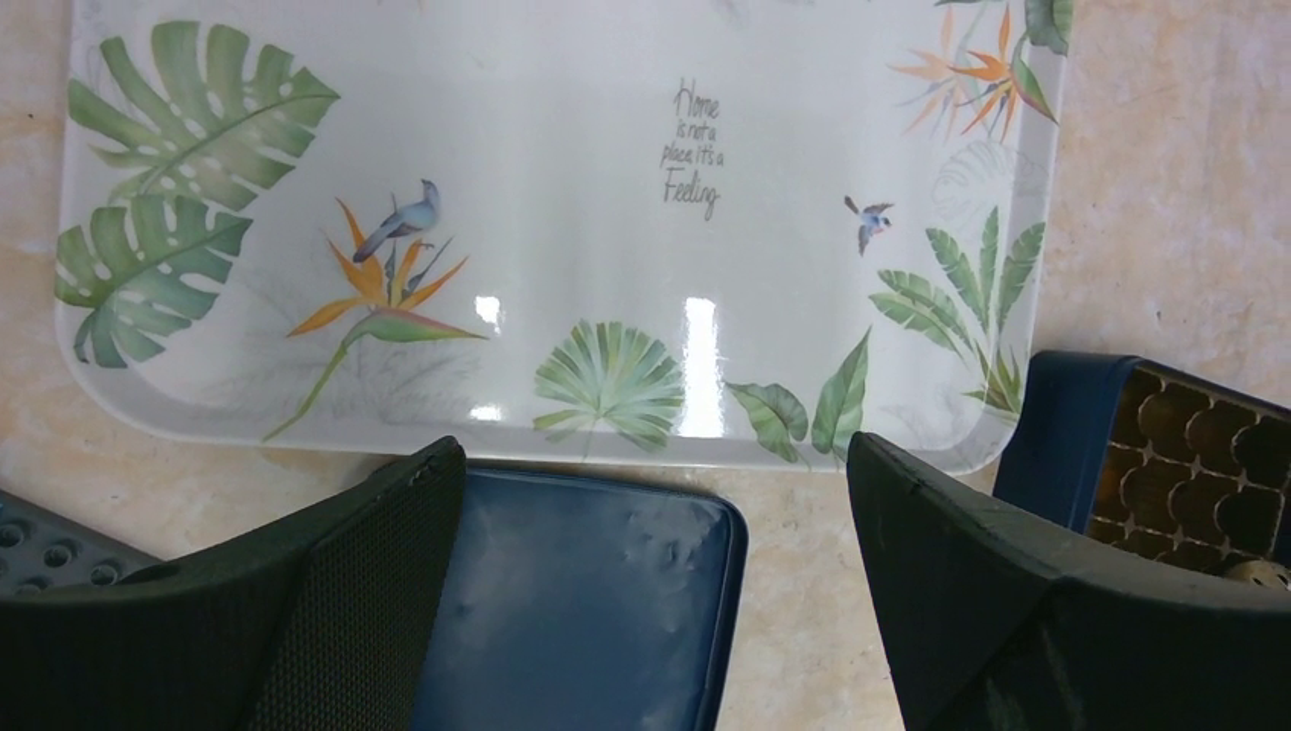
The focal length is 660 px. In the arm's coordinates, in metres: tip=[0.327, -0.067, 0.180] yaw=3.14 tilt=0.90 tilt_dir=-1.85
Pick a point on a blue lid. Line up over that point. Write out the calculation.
Blue lid: pixel (579, 596)
Going straight down, the gripper lands at: (543, 404)
Error right in the picture ≈ 0.019 m
Error up in the picture ≈ -0.093 m
Picture right, in the arm's axes = (cos(yaw), sin(yaw)) = (cos(3.14), sin(3.14)) = (-1.000, 0.002)
Picture up, in the arm's axes = (-sin(yaw), cos(yaw)) = (-0.002, -1.000)
Move = error right × picture right + error up × picture up = 0.019 × (-1.000, 0.002) + (-0.093) × (-0.002, -1.000) = (-0.019, 0.093) m
Target = tip + move = (0.327, -0.067) + (-0.019, 0.093) = (0.308, 0.026) m
Length of the move = √((-0.019)² + 0.093²) = 0.095 m
Lined up before the move (within 0.02 m)? 0.095 ≥ 0.02, so no
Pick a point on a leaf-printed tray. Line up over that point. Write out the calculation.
Leaf-printed tray: pixel (609, 137)
Going straight down, the gripper lands at: (543, 404)
Error right in the picture ≈ 0.029 m
Error up in the picture ≈ 0.121 m
Picture right, in the arm's axes = (cos(yaw), sin(yaw)) = (cos(3.14), sin(3.14)) = (-1.000, 0.002)
Picture up, in the arm's axes = (-sin(yaw), cos(yaw)) = (-0.002, -1.000)
Move = error right × picture right + error up × picture up = 0.029 × (-1.000, 0.002) + 0.121 × (-0.002, -1.000) = (-0.029, -0.121) m
Target = tip + move = (0.327, -0.067) + (-0.029, -0.121) = (0.298, -0.188) m
Length of the move = √((-0.029)² + (-0.121)²) = 0.124 m
Lined up before the move (within 0.02 m)? 0.124 ≥ 0.02, so no
